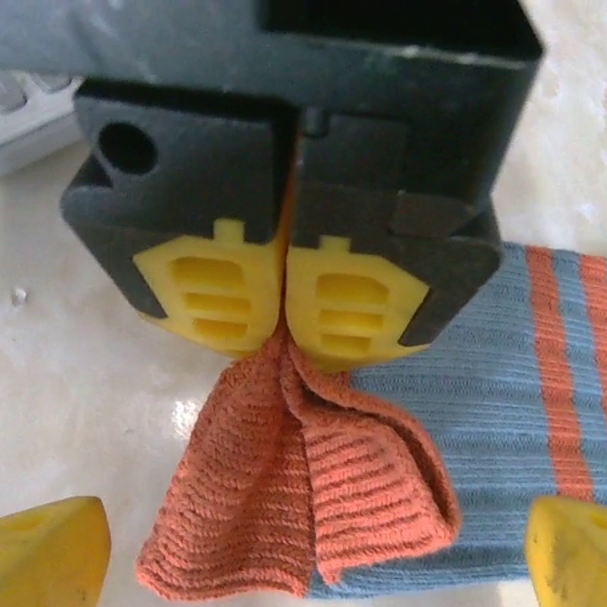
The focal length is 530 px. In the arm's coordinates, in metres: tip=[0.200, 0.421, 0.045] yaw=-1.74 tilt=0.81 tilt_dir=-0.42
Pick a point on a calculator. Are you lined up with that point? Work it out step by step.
Calculator: pixel (2, 119)
Going straight down, the gripper lands at: (293, 520)
Gap right in the image ≈ -0.071 m
Gap up in the image ≈ 0.087 m
Image right, in the arm's axes = (cos(yaw), sin(yaw)) = (cos(-1.74), sin(-1.74)) = (-0.168, -0.986)
Image up, in the arm's axes = (-sin(yaw), cos(yaw)) = (0.986, -0.168)
Move = gap right × image right + gap up × image up = -0.071 × (-0.168, -0.986) + 0.087 × (0.986, -0.168) = (0.098, 0.055) m
New position = tip + move = (0.200, 0.421) + (0.098, 0.055) = (0.298, 0.476) m
Length of the move = √(0.098² + 0.055²) = 0.112 m
Lined up (within 0.02 m)? 0.112 ≥ 0.02, so no
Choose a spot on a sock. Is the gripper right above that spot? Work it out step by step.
Sock: pixel (586, 379)
Going straight down, the gripper lands at: (293, 520)
Gap right in the image ≈ 0.088 m
Gap up in the image ≈ 0.036 m
Image right, in the arm's axes = (cos(yaw), sin(yaw)) = (cos(-1.74), sin(-1.74)) = (-0.168, -0.986)
Image up, in the arm's axes = (-sin(yaw), cos(yaw)) = (0.986, -0.168)
Move = gap right × image right + gap up × image up = 0.088 × (-0.168, -0.986) + 0.036 × (0.986, -0.168) = (0.021, -0.093) m
New position = tip + move = (0.200, 0.421) + (0.021, -0.093) = (0.221, 0.328) m
Length of the move = √(0.021² + (-0.093)²) = 0.095 m
Lined up (within 0.02 m)? 0.095 ≥ 0.02, so no
